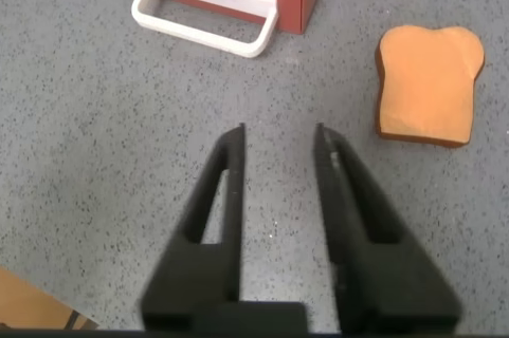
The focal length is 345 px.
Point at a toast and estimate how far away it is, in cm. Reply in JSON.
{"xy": [428, 84], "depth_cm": 31.9}
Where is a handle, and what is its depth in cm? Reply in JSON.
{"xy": [203, 11], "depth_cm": 39.4}
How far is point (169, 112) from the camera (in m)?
0.37
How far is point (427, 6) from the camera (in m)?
0.36
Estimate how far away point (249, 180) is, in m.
0.34
